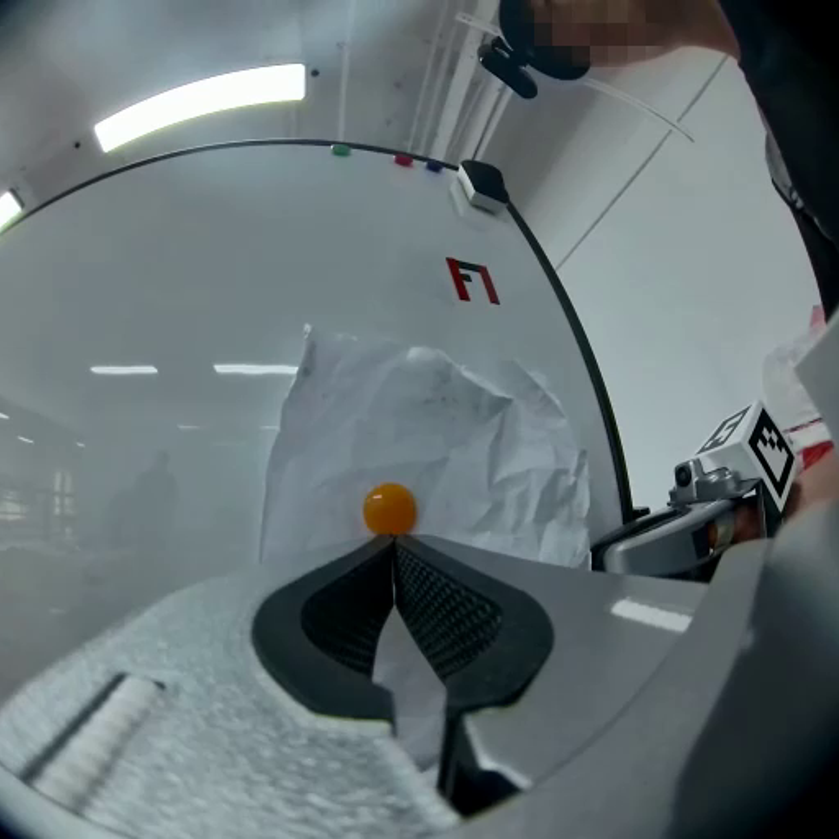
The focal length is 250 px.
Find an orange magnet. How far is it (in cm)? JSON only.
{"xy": [389, 510], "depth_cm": 13.5}
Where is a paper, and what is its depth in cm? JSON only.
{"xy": [433, 435], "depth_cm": 15.7}
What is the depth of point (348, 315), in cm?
17.3
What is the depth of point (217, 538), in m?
0.112
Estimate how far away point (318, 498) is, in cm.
13.1
